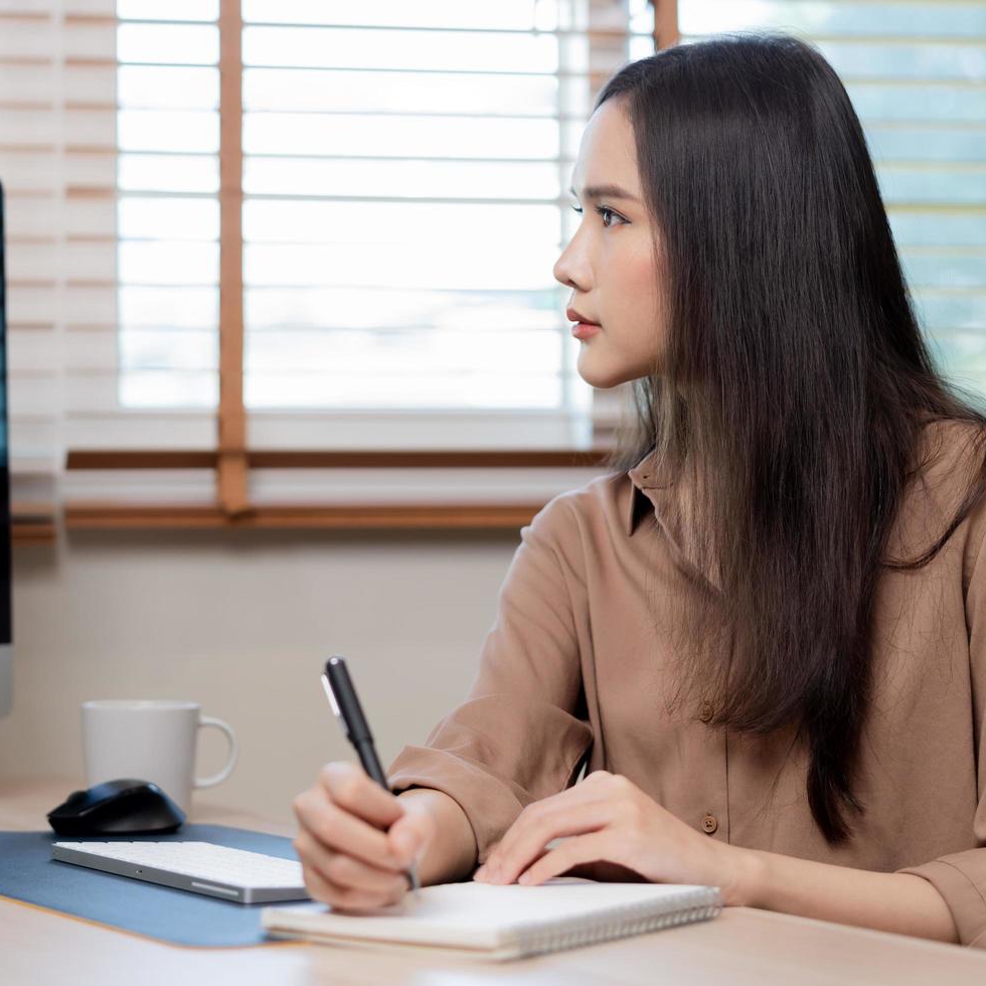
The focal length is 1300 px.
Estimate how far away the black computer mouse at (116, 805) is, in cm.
100.2
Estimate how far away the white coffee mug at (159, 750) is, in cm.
117.0
